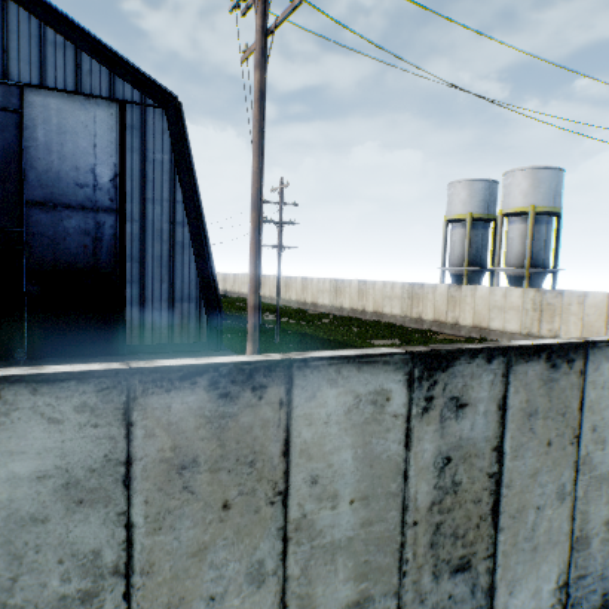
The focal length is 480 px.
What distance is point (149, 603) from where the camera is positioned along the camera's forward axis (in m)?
3.27

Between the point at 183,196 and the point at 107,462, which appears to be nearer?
the point at 107,462

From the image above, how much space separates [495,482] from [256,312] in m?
4.63

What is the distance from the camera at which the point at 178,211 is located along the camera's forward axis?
810 inches

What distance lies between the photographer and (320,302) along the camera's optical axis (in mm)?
51812

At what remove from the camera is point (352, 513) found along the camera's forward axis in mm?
4117

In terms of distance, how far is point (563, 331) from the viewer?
28.9 meters

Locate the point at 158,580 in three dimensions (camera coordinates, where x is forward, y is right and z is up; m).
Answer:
(3.29, -1.06, -1.97)

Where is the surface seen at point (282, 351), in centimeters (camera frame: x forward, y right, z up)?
(2399, -119, -237)

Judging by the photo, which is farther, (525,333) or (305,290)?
(305,290)

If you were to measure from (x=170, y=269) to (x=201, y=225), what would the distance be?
2.45m

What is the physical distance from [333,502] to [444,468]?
4.08ft

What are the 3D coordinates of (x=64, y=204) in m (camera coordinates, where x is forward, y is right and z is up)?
(18.24, -9.65, 4.02)

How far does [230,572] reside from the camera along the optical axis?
3.58 metres

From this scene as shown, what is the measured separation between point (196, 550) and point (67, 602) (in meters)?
0.90

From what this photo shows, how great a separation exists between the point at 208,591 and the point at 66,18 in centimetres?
2099

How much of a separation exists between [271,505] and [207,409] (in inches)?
38.9

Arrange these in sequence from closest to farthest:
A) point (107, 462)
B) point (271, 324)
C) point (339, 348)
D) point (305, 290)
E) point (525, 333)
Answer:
point (107, 462)
point (339, 348)
point (525, 333)
point (271, 324)
point (305, 290)

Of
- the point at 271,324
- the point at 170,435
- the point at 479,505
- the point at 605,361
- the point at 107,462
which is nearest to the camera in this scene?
the point at 107,462

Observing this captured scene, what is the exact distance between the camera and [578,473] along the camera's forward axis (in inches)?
223

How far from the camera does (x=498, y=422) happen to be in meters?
4.94

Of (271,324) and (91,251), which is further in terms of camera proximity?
(271,324)

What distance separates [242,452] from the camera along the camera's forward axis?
3550mm
